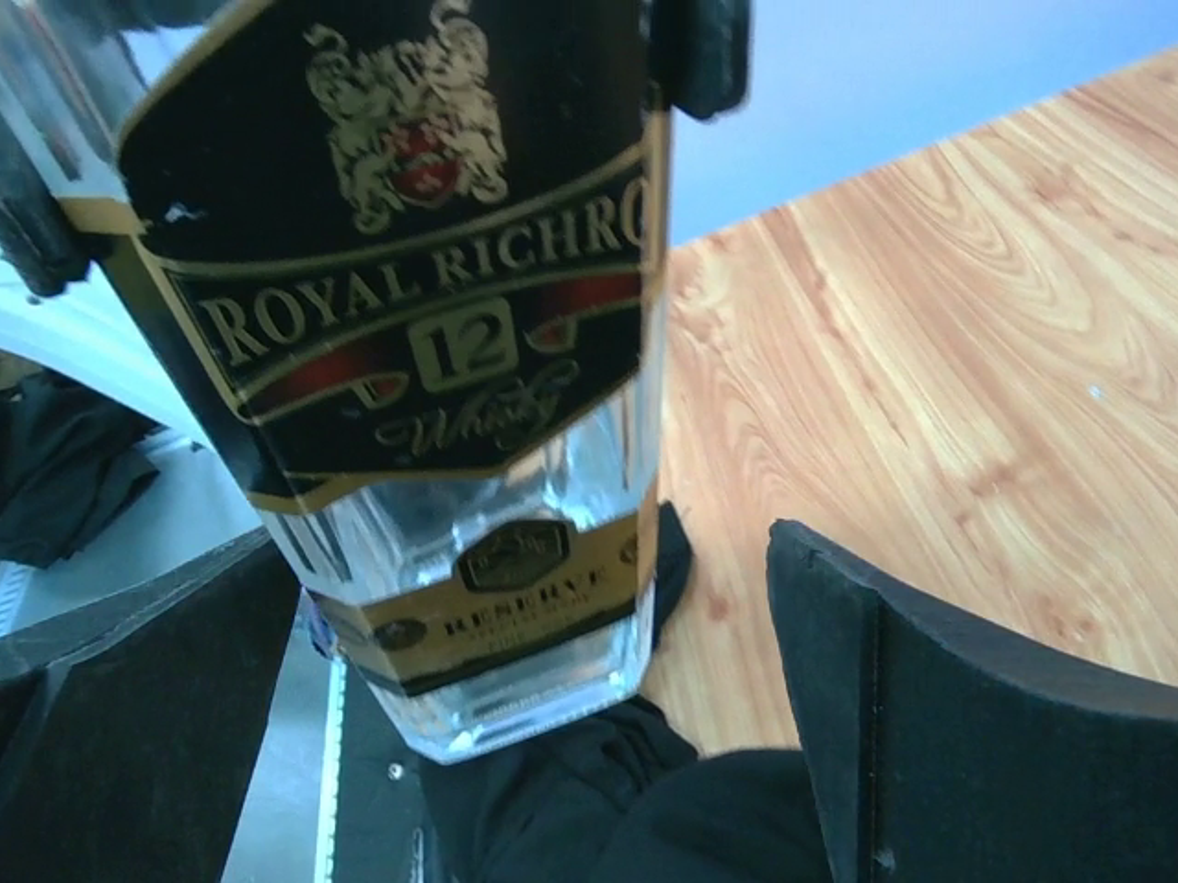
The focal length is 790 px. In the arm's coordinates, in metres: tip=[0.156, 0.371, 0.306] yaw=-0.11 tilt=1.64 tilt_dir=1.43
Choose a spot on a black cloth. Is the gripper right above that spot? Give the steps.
Black cloth: at (600, 793)
Spot straight below the gripper: below the image
Offset right in the image ≈ -0.063 m
Offset up in the image ≈ 0.051 m
Image right, in the arm's axes = (cos(yaw), sin(yaw)) = (cos(-0.11), sin(-0.11)) = (0.994, -0.110)
Image up, in the arm's axes = (-sin(yaw), cos(yaw)) = (0.110, 0.994)
Move = offset right × image right + offset up × image up = -0.063 × (0.994, -0.110) + 0.051 × (0.110, 0.994) = (-0.057, 0.058) m
Goal = tip + move = (0.156, 0.371) + (-0.057, 0.058) = (0.099, 0.429) m
Distance to move = √((-0.057)² + 0.058²) = 0.081 m
Lined up (within 0.02 m)? 0.081 ≥ 0.02, so no
